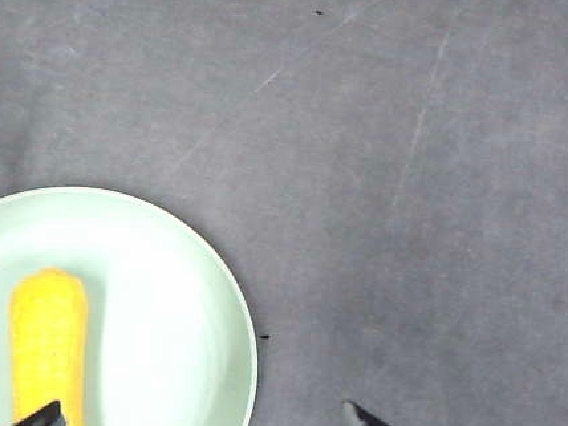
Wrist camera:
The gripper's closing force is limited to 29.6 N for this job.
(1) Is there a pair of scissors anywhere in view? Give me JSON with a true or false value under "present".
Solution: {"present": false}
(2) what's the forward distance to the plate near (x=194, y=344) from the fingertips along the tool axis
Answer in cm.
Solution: 19.9
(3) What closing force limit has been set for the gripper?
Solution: The gripper's closing force is limited to 29.6 N.
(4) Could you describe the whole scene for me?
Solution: A pale green round plate sits at the lower left on a grey, scuffed surface, partly cut off by the edge of the photo. A long yellow object that looks like an ear of corn lies on it. Dark tips, probably the gripper's fingers, poke in at the bottom edge, and the rest of the surface is mostly bare.
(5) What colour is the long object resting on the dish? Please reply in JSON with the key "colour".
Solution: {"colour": "yellow"}
